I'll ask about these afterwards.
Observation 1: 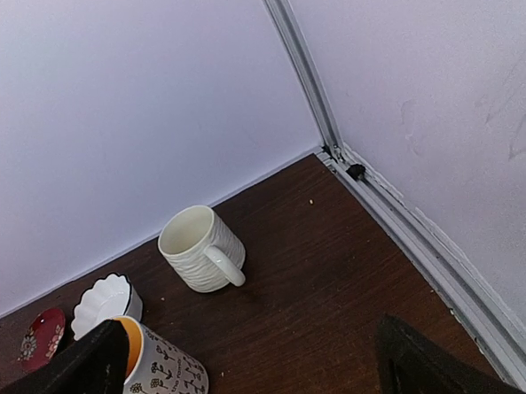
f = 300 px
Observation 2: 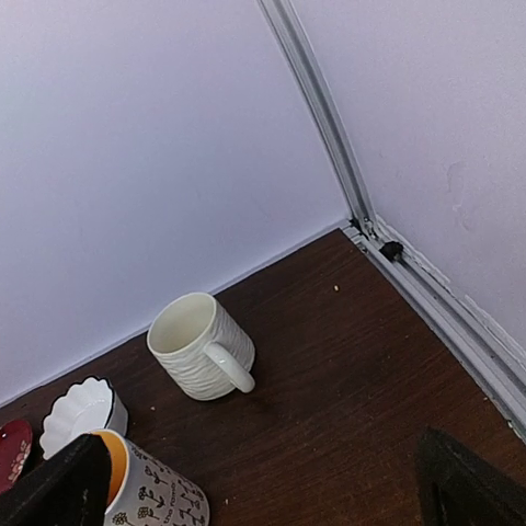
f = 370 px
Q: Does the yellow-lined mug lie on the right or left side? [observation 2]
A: left
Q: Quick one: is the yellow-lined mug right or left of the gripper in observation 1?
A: left
